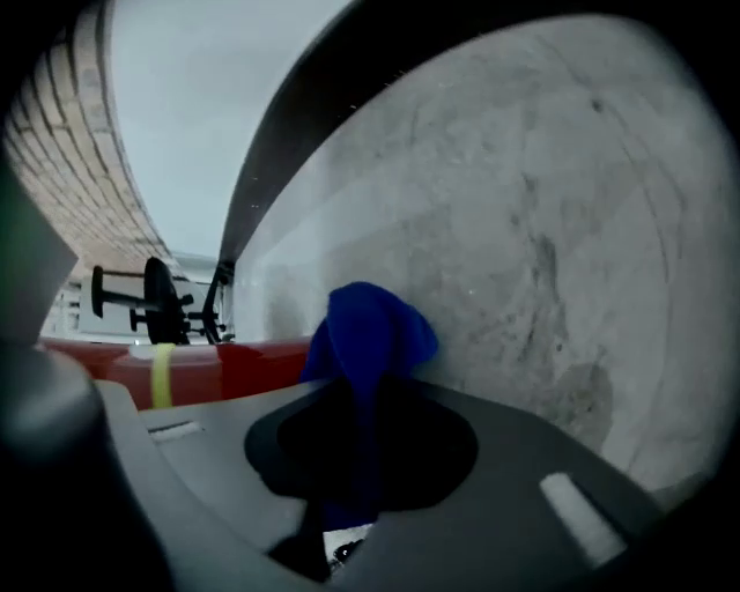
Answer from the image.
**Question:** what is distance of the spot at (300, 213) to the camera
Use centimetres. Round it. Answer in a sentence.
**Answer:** The spot at (300, 213) is at a depth of 22 cm.

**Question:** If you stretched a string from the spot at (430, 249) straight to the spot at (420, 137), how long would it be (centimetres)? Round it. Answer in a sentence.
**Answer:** From the spot at (430, 249) to the spot at (420, 137) it is 8 cm.

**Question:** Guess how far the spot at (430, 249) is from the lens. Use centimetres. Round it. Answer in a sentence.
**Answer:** Measured from the camera, the spot at (430, 249) is 9 cm away.

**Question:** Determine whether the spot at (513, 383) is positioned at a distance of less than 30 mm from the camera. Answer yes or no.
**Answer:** no

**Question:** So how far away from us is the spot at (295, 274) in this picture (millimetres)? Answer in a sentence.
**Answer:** The spot at (295, 274) has a depth from the camera of 215 mm.

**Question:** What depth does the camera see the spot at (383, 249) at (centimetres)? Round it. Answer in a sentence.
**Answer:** The spot at (383, 249) sits 12 cm from the camera.

